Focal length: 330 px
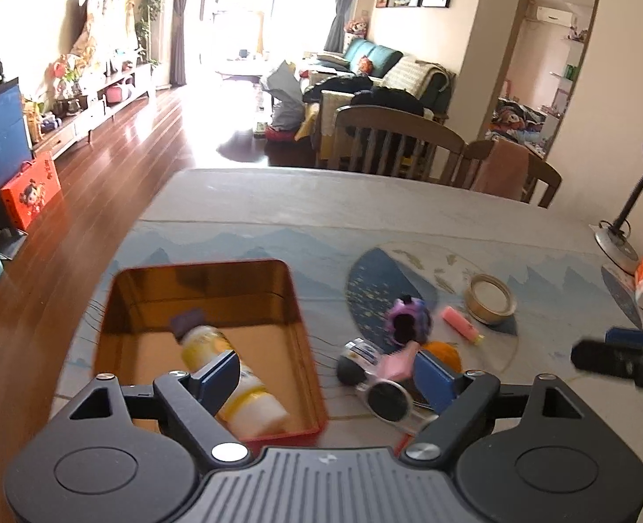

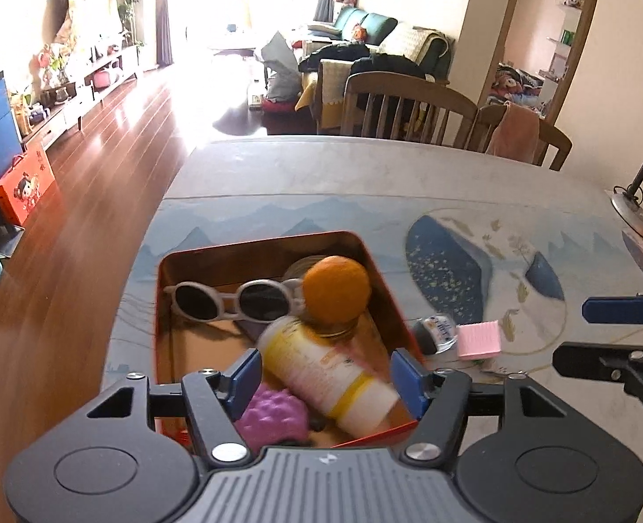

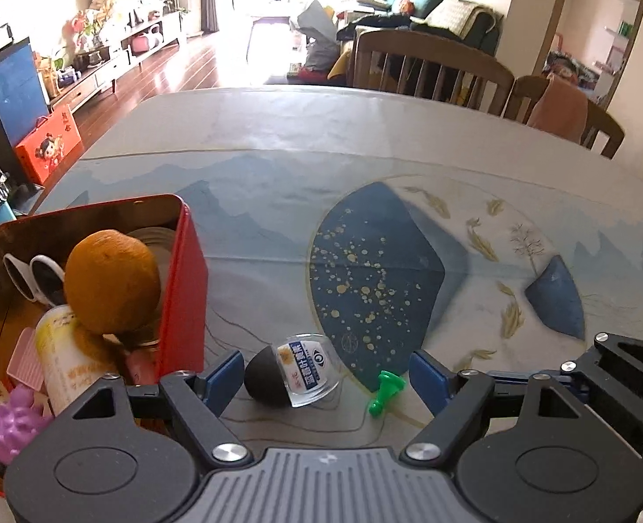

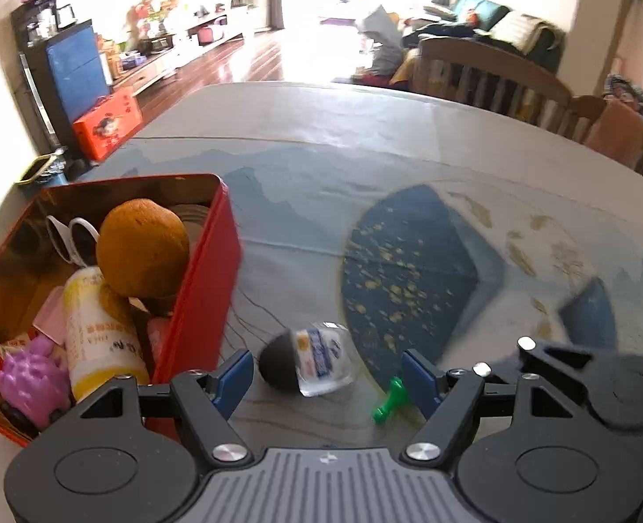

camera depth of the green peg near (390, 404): 16 cm
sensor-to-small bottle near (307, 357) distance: 17 cm
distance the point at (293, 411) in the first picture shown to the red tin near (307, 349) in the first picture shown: 6 cm
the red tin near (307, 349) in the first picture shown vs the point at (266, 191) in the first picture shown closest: The red tin near (307, 349) in the first picture shown
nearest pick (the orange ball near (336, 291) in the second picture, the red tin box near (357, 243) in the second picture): The orange ball
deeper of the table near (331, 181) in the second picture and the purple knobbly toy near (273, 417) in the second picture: The table
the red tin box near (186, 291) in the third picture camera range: 16 cm
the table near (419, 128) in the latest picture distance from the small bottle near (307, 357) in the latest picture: 31 cm
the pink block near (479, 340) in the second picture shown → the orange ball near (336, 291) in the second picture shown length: 16 cm
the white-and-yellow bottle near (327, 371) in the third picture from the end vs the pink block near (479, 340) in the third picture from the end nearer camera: The white-and-yellow bottle
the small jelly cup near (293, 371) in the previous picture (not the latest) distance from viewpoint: 17 cm
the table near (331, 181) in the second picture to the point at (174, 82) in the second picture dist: 368 cm
